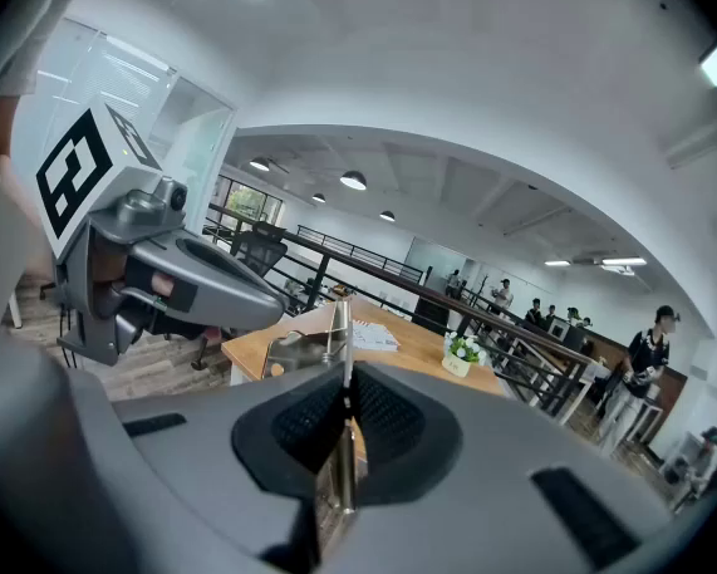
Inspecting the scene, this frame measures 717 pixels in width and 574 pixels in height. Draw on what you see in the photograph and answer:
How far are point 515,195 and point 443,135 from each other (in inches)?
138.07

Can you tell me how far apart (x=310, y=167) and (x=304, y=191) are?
1043mm

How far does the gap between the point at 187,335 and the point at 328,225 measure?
7.191m

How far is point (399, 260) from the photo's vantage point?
6.444 meters

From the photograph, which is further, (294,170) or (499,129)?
(294,170)

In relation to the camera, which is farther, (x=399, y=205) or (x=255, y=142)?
(x=399, y=205)

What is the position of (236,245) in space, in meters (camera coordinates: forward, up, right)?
(1.496, 0.361, -1.105)

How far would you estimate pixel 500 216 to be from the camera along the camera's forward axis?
428.7cm

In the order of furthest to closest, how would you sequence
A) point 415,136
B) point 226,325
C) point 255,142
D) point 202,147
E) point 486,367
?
point 255,142
point 202,147
point 415,136
point 486,367
point 226,325

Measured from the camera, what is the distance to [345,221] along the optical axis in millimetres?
6647

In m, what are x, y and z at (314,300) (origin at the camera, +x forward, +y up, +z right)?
(1.759, -0.134, -0.415)

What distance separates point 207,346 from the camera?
1.232 meters

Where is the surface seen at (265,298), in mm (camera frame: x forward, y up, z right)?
(118, -8, -62)

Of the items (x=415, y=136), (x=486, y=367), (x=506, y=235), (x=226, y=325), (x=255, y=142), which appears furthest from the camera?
(x=506, y=235)

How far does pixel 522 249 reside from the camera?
4.672 meters

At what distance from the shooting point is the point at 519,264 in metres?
4.765

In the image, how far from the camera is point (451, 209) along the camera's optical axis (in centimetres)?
536.0

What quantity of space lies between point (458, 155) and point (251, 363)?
1870mm

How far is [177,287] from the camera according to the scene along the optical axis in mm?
83

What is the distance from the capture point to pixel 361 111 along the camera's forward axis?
1313mm

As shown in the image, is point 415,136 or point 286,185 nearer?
point 415,136

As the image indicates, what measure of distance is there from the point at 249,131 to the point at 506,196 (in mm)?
5162

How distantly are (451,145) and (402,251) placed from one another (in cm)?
527.3
